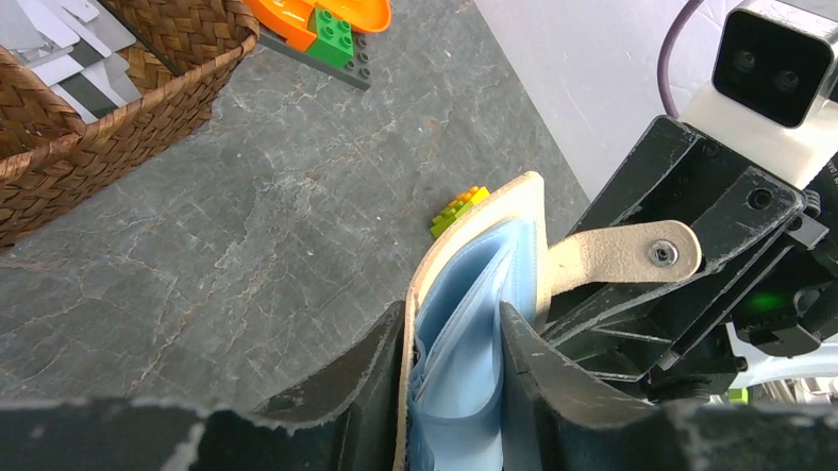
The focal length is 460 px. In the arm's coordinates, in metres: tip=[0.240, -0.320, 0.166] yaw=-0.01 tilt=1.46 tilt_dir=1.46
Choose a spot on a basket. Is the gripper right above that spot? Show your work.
Basket: at (67, 156)
Spot straight below the gripper: (452, 313)
Error right in the image: about -0.110 m
Error up in the image: about 0.052 m
Image right, in the arm's axes = (cos(yaw), sin(yaw)) = (cos(-0.01), sin(-0.01)) = (1.000, -0.010)
Image up, in the arm's axes = (-sin(yaw), cos(yaw)) = (0.010, 1.000)
Move = error right * image right + error up * image up = -0.110 * (1.000, -0.010) + 0.052 * (0.010, 1.000) = (-0.109, 0.053) m
Target = tip + move = (0.240, -0.320) + (-0.109, 0.053) = (0.131, -0.267) m
Length of the move = sqrt((-0.109)^2 + 0.053^2) = 0.121 m
Lined up (within 0.02 m)? 0.121 >= 0.02, so no
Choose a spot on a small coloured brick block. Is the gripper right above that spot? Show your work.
Small coloured brick block: at (330, 48)
Spot straight below the gripper: (452, 313)
Error right in the image: about -0.013 m
Error up in the image: about 0.253 m
Image right, in the arm's axes = (cos(yaw), sin(yaw)) = (cos(-0.01), sin(-0.01)) = (1.000, -0.010)
Image up, in the arm's axes = (-sin(yaw), cos(yaw)) = (0.010, 1.000)
Move = error right * image right + error up * image up = -0.013 * (1.000, -0.010) + 0.253 * (0.010, 1.000) = (-0.010, 0.253) m
Target = tip + move = (0.240, -0.320) + (-0.010, 0.253) = (0.230, -0.067) m
Length of the move = sqrt((-0.010)^2 + 0.253^2) = 0.253 m
Lined up (within 0.02 m)? 0.253 >= 0.02, so no
